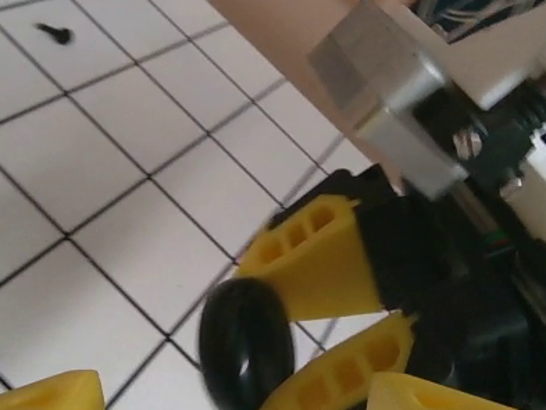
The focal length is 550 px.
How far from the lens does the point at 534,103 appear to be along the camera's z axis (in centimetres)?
11.8

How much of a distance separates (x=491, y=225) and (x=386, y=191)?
1.50 inches

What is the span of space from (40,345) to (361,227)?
230 millimetres

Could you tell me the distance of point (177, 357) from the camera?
1.230ft

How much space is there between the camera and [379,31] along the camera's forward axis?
13.5 centimetres

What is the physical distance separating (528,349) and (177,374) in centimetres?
26.6

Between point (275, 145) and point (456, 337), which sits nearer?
point (456, 337)

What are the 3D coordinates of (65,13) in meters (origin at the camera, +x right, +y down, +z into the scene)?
(-0.198, -0.183, 0.507)

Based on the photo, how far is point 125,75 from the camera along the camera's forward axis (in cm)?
50.9

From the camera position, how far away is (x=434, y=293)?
0.15 m

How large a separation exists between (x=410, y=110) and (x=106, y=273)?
0.30 metres

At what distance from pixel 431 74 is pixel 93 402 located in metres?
0.09

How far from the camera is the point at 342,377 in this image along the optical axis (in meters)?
0.16

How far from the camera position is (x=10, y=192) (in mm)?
367

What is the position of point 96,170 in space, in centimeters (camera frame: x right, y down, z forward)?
(-13.9, -2.7, 42.4)

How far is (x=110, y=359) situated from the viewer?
34.4 cm

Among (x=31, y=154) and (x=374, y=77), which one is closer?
(x=374, y=77)

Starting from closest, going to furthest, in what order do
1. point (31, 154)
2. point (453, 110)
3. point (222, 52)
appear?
point (453, 110), point (31, 154), point (222, 52)

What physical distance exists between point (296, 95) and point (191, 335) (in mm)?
377

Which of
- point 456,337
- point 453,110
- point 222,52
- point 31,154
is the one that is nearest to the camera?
point 453,110

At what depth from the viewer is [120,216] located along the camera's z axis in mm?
413

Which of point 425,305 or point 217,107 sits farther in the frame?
point 217,107

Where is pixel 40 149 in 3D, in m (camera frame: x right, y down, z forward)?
(-0.176, -0.042, 0.402)
